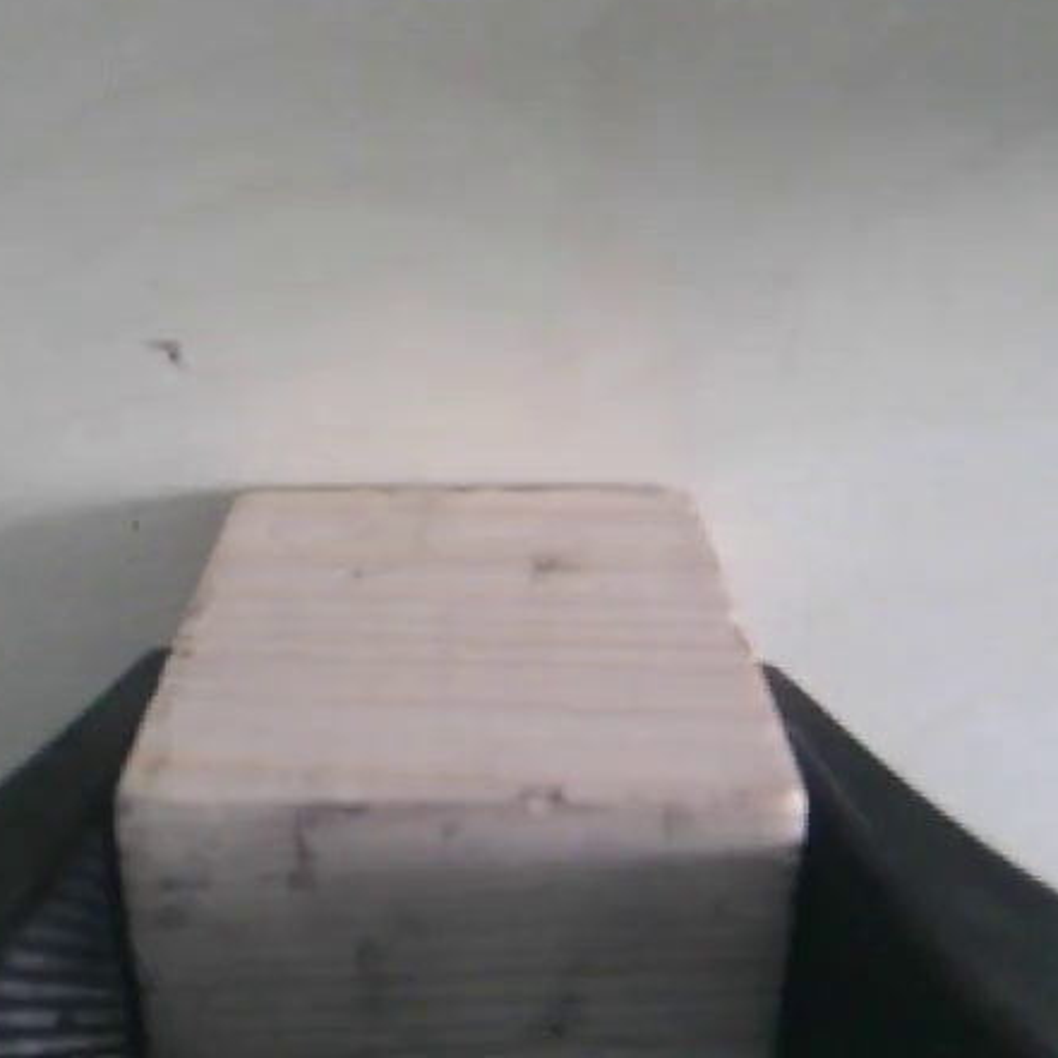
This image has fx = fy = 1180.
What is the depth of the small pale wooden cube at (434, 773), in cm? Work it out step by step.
Physical size ≈ 4.6 cm
Opposite edges: (125, 773), (795, 773)
Size in pixels = 795 − 125 = 670 px
Distance from the camera = focal length × physical size / size in pixels = 1180 × 4.6 / 670 = 8.1 cm
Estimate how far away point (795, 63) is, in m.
0.106
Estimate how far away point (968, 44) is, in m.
0.105
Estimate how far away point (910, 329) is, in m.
0.118
